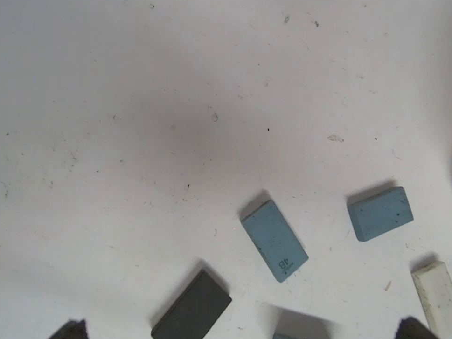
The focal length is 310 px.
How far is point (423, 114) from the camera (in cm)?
25.6
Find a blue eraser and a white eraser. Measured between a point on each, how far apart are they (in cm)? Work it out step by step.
Blue eraser: pixel (266, 226), depth ≈ 20.4 cm
White eraser: pixel (434, 286), depth ≈ 22.6 cm
Offset across the image ≈ 13.1 cm
Depth offset = 22.6 - 20.4 = 2.2 cm
Straight-line distance = √(offset across the image² + depth offset²) = √(13.1² + 2.2²) = 13.3 cm
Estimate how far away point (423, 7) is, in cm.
27.3
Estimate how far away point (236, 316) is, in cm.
20.1
